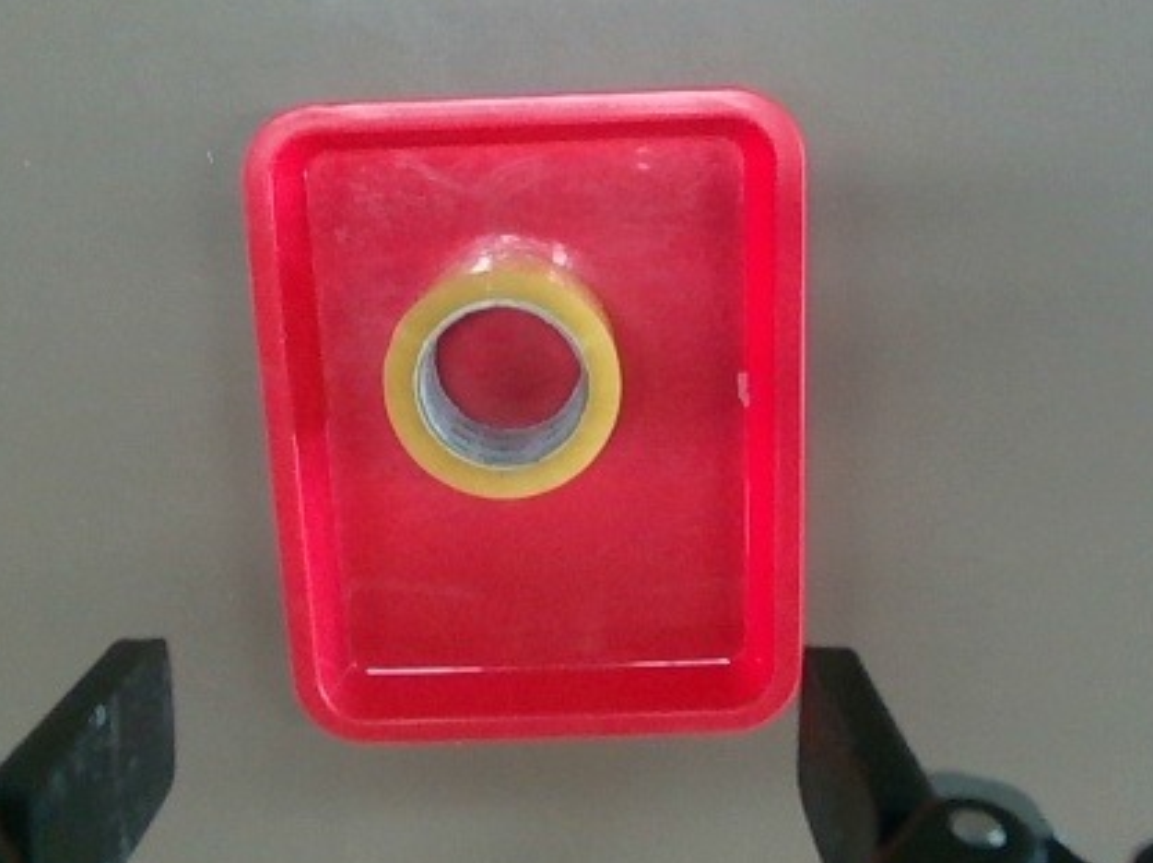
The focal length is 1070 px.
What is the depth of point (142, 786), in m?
0.142
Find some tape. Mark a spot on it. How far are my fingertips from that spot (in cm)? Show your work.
Where the fingertips would meet: pixel (497, 673), depth ≈ 16.4 cm
Tape: pixel (490, 460), depth ≈ 52.5 cm
Forward = object depth - fingertip depth = 52.5 - 16.4 = 36.1 cm
Right of the fingertips ≈ -2.7 cm
Down from the fingertips ≈ 2.7 cm
Straight-line distance = √(forward² + right² + down²) = √(36.1² + (-2.7)² + 2.7²) = 36.3 cm
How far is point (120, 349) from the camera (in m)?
0.555
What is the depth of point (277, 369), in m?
0.526
